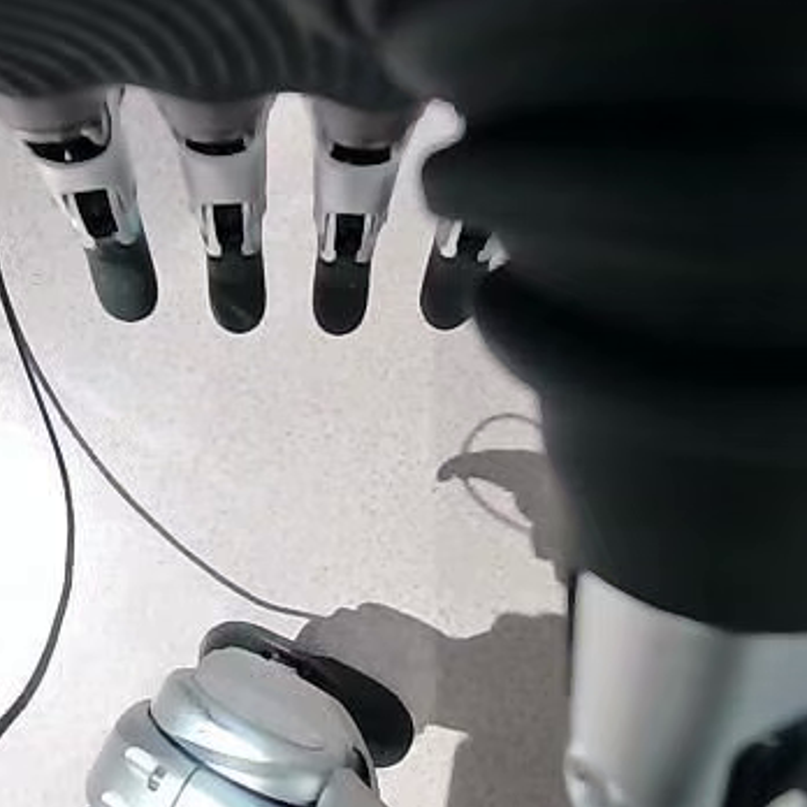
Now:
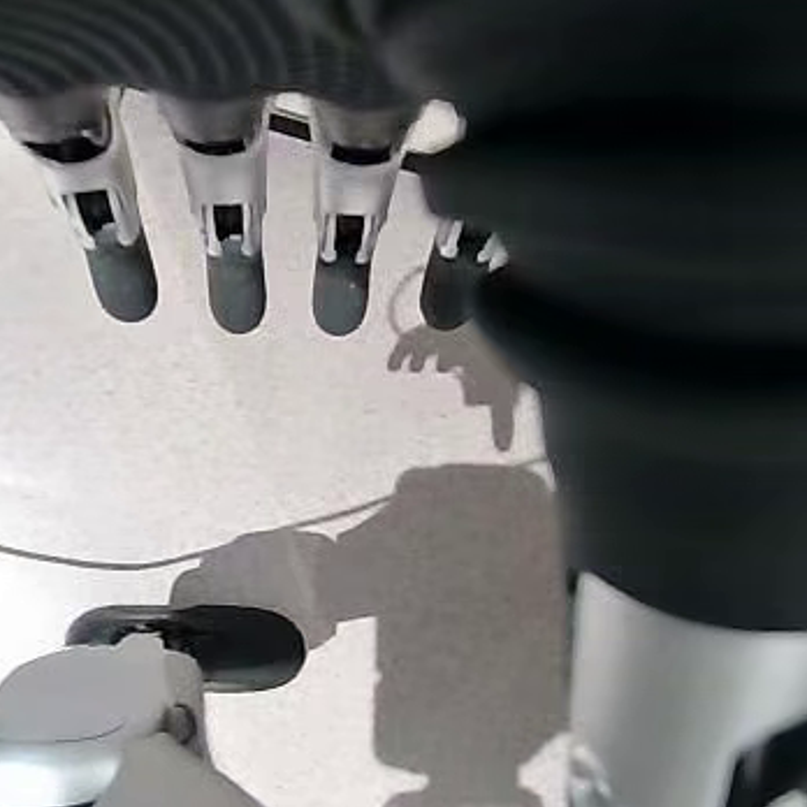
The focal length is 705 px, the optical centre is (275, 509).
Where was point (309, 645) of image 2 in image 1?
[415, 738]
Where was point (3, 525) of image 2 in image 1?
[193, 514]
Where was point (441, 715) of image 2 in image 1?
out of view
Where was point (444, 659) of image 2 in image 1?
out of view
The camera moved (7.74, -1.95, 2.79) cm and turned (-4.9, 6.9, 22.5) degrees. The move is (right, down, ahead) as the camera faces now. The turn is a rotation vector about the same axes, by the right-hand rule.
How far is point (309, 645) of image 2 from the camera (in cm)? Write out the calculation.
Match in image 1: (415, 738)
Lens distortion: small
Corrected for the turn = (415, 738) rotated by (4.9, -6.9, -22.5) degrees = (390, 619)
Parallax in x = 390 - 309 = 81 px
Pixels from centre = 390 - 275 = 115 px
Depth = (focal length * move right - pixels from centre * move ahead) / parallax = (705 * 7.74 - 115 * 2.79) / 81 = (5456.7 - 320.85) / 81 = 5135.85 / 81 = 63.4 cm
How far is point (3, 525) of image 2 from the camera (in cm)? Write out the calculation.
Match in image 1: (193, 514)
Lens distortion: small
Corrected for the turn = (193, 514) rotated by (4.9, -6.9, -22.5) degrees = (104, 503)
Parallax in x = 104 - 3 = 101 px
Pixels from centre = 104 - 275 = -171 px
Depth = (focal length * move right - pixels from centre * move ahead) / parallax = (705 * 7.74 - (-171) * 2.79) / 101 = (5456.7 - (-477.09)) / 101 = 5933.79 / 101 = 58.8 cm
